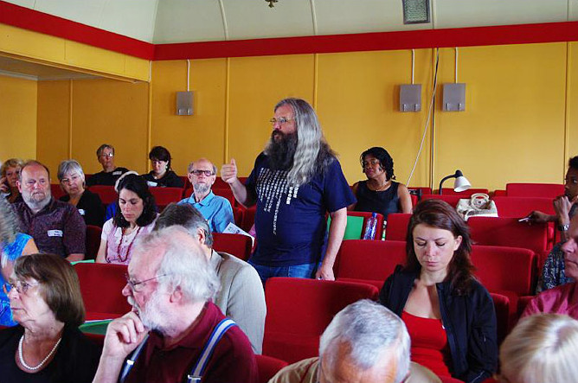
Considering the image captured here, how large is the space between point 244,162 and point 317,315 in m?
6.66

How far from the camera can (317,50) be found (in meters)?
8.82

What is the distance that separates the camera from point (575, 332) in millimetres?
1436

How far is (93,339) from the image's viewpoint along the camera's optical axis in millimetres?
2146

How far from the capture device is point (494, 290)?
3.38m

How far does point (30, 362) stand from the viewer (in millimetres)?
2082

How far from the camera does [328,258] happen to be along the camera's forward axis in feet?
10.4

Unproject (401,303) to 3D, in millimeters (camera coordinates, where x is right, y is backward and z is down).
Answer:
(461, -2592, 463)

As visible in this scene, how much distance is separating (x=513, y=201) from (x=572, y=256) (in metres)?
3.70

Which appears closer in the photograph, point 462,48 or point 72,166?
point 72,166

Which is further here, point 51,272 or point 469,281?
point 469,281

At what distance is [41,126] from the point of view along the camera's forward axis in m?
10.8

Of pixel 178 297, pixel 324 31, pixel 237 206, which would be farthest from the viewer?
pixel 324 31

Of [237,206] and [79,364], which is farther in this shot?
[237,206]

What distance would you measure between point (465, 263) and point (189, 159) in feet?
24.5

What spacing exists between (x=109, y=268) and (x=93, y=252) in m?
1.46

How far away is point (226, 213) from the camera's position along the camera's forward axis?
4461 millimetres

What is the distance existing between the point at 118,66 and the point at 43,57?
1355 mm

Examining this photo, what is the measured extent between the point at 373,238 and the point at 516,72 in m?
4.44

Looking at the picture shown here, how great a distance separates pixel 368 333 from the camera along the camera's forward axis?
1481 millimetres

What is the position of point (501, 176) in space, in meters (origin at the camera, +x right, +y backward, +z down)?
(2.72, -8.05, -0.19)

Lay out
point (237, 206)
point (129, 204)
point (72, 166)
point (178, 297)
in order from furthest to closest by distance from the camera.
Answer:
point (237, 206) > point (72, 166) > point (129, 204) > point (178, 297)

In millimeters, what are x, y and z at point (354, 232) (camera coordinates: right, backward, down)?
(474, -4574, 295)
